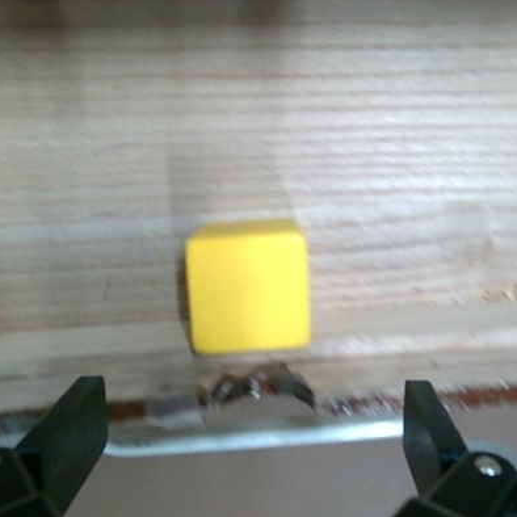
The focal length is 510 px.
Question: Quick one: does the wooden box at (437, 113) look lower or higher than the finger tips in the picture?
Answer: In the picture, the wooden box at (437, 113) appears higher than the finger tips.

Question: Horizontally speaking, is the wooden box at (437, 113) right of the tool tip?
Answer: yep

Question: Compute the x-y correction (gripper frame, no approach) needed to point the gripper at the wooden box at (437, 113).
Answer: You'd move 83mm right and 96mm up.

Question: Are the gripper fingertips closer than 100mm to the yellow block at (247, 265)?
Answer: yep

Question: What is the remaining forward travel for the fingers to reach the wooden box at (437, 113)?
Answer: 99mm from the fingertips.

